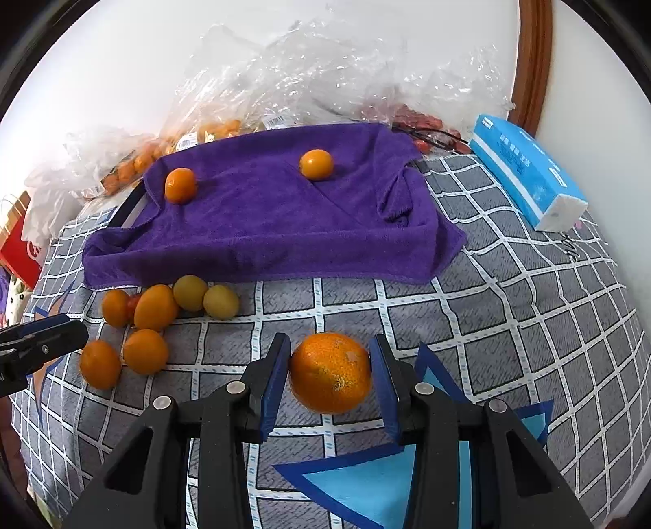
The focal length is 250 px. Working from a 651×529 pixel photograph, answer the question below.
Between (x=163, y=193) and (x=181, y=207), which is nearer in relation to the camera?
(x=181, y=207)

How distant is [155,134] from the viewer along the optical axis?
369 mm

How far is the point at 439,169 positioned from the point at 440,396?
0.265 meters

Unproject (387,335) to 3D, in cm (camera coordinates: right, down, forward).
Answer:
(3.5, 3.5, 14.9)

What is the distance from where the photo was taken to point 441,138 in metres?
0.286

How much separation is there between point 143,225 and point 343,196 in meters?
0.225

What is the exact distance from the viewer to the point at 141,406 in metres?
0.123

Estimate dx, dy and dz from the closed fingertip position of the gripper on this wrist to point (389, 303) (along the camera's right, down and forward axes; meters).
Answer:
(0.038, -0.019, 0.032)

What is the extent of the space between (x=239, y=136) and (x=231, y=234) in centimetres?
16.5

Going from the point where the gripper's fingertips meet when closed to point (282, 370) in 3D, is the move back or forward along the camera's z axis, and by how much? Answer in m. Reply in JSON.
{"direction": "back", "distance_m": 0.031}

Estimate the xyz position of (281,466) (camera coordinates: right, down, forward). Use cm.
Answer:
(-2.6, 10.0, 10.4)

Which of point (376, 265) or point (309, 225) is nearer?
point (376, 265)

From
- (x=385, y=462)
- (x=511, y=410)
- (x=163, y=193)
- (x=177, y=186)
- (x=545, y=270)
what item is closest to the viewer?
(x=511, y=410)

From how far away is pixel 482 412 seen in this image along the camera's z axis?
6.4 centimetres

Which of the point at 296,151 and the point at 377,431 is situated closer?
the point at 377,431

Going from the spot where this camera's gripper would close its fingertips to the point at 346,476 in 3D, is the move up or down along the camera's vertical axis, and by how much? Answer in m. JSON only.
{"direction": "down", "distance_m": 0.065}

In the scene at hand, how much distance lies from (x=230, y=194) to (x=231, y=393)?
9.06 inches

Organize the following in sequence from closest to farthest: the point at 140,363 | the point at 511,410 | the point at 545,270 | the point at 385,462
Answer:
1. the point at 511,410
2. the point at 385,462
3. the point at 140,363
4. the point at 545,270

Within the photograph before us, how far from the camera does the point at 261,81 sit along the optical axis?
282mm

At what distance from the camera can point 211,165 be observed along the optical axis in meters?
0.283

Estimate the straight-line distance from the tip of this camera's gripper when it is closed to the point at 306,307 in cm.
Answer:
4.4

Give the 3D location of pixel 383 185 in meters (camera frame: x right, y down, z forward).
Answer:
(0.049, -0.084, 0.217)

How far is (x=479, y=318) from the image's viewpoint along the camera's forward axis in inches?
5.63

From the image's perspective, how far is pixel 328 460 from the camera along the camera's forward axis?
0.106 metres

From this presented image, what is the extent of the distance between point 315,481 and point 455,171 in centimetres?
31.4

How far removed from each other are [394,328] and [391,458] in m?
0.079

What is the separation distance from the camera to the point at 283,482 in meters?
0.096
